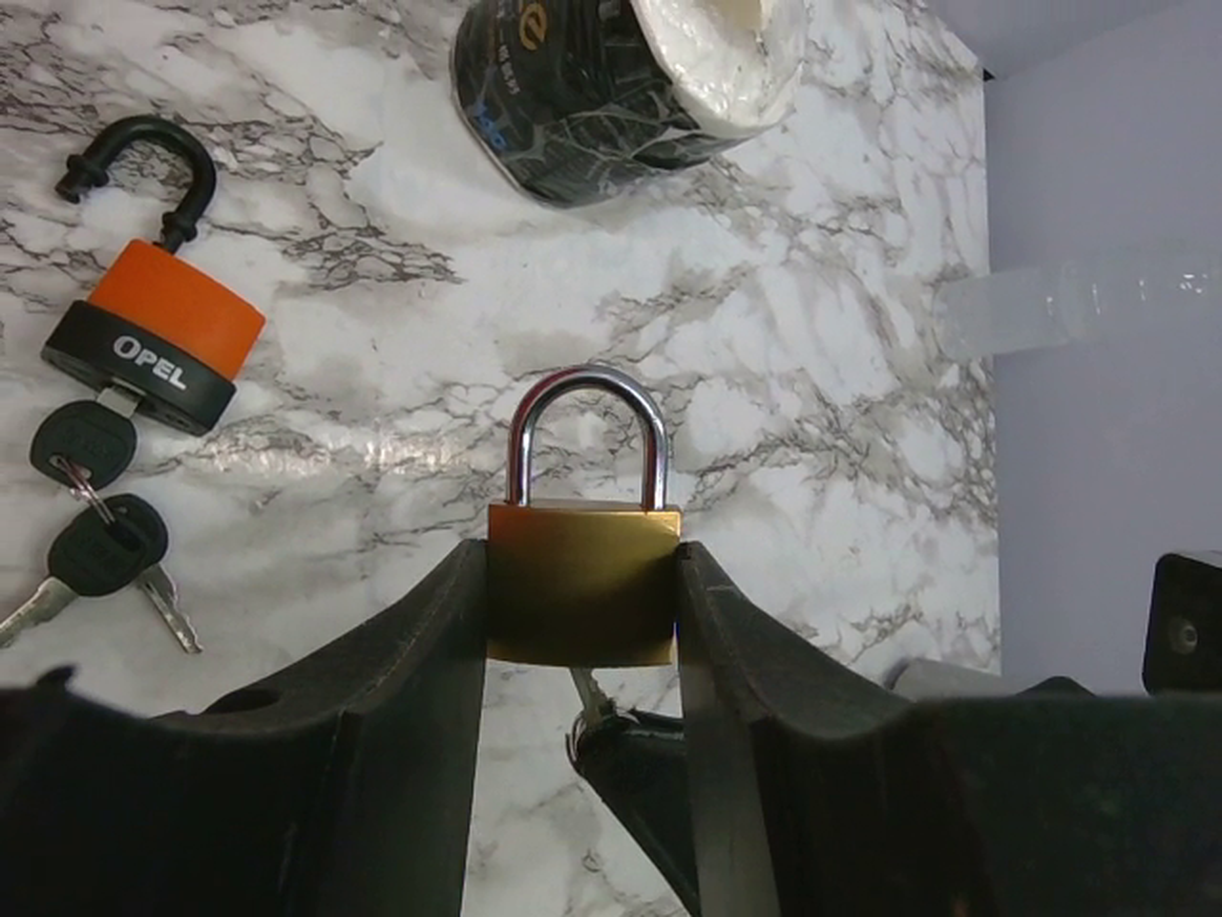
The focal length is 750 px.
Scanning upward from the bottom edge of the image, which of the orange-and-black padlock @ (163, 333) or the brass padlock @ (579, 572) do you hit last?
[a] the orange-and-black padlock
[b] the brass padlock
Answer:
[a]
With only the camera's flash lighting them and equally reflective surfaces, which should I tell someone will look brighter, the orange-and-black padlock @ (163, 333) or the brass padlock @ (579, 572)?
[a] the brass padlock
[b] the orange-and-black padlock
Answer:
[a]
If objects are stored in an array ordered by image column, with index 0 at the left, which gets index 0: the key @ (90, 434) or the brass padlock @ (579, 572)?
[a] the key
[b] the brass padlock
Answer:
[a]
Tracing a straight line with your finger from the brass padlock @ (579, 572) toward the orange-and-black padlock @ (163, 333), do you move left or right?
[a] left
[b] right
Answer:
[a]
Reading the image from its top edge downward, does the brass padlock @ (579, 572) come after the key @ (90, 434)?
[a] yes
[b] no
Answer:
[a]
